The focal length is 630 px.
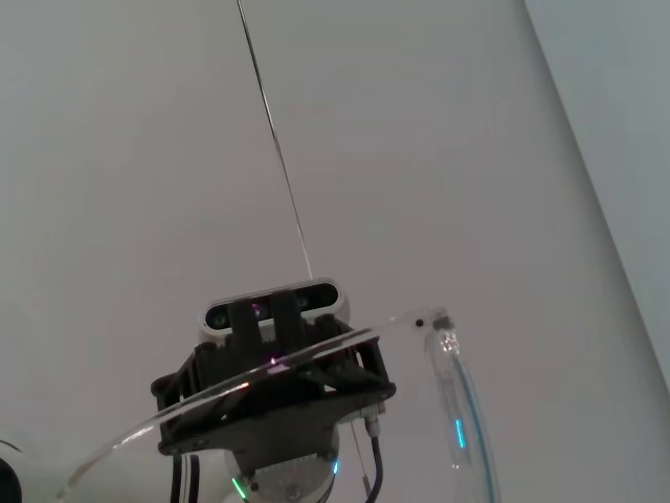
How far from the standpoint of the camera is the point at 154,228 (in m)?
0.73

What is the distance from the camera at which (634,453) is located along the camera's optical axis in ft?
2.47

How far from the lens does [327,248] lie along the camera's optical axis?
2.434ft

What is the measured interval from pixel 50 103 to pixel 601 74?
61.3 cm

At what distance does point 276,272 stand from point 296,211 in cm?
7.7

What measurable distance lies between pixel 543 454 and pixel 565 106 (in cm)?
41.0

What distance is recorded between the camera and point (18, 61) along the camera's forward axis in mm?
743

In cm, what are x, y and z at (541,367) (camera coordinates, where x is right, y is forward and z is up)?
(23.6, 75.3, -13.5)

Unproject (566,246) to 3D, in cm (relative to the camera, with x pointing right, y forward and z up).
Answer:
(27.2, 77.1, 0.8)

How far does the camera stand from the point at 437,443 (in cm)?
73.2

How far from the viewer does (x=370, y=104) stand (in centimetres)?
76.9

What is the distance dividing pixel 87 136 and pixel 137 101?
0.07m

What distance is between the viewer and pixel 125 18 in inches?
29.84

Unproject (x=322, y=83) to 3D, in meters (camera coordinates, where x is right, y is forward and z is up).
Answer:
(-0.023, 0.767, 0.205)

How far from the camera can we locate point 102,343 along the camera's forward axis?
704 mm

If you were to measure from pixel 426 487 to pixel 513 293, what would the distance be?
246 millimetres

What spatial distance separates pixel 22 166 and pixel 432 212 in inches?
18.70

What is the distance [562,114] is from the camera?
788 mm
